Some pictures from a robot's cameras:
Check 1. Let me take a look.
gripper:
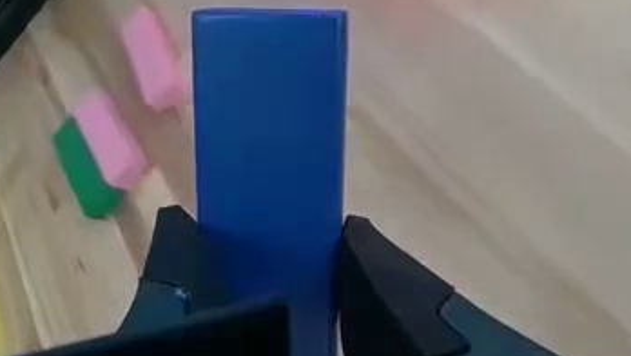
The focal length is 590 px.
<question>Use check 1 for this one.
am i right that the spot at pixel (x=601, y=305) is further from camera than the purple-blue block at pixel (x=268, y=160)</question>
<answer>yes</answer>
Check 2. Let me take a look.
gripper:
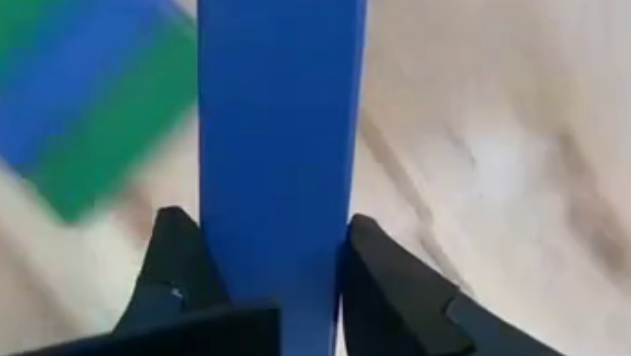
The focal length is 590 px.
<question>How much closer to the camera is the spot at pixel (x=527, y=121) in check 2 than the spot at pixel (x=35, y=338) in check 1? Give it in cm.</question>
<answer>20.3</answer>
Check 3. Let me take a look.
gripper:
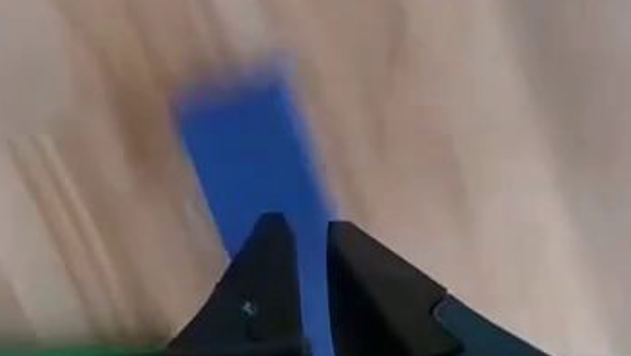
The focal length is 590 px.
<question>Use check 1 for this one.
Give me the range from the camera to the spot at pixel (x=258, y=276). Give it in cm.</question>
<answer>10.6</answer>
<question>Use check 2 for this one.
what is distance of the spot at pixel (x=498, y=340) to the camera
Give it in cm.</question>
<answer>6.7</answer>
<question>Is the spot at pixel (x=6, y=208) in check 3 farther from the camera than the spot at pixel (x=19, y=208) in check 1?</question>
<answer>no</answer>
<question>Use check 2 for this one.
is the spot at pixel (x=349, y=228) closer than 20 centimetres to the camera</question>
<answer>yes</answer>
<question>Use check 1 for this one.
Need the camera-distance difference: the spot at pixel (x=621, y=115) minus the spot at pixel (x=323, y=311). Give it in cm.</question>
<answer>12.6</answer>
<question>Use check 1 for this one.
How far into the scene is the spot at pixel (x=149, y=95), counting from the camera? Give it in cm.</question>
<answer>35.6</answer>
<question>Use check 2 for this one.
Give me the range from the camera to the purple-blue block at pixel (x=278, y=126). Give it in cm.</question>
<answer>8.8</answer>
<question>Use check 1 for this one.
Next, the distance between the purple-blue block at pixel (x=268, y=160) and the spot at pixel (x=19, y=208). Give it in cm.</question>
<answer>37.7</answer>
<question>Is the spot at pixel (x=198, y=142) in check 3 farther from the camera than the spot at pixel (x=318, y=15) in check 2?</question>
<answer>yes</answer>
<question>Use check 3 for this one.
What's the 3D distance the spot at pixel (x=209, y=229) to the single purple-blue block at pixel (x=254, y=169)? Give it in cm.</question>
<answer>2.0</answer>
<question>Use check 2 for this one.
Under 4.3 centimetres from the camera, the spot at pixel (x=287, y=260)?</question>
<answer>no</answer>
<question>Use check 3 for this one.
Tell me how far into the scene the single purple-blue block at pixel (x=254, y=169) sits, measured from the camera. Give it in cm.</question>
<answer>13.8</answer>
